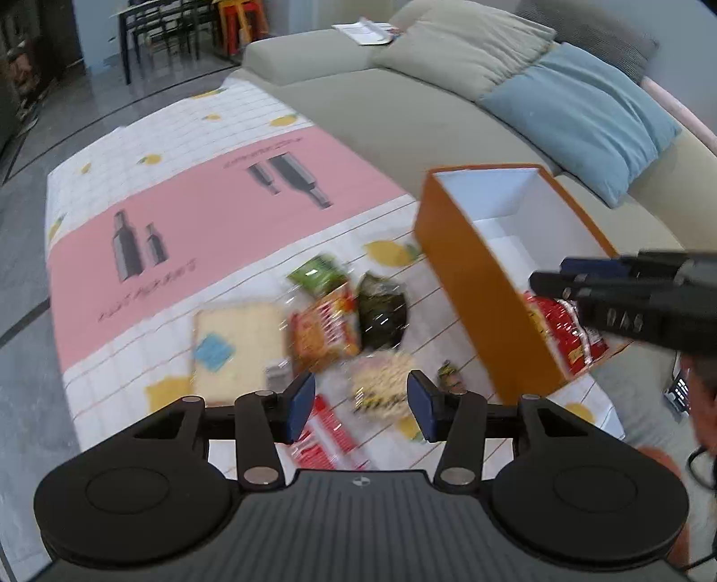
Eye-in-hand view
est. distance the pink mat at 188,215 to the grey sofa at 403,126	50 centimeters
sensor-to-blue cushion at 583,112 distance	58 centimeters
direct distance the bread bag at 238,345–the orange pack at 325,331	10 centimeters
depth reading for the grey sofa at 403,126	68 centimeters
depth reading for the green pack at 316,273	40 centimeters
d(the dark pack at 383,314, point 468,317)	11 centimeters
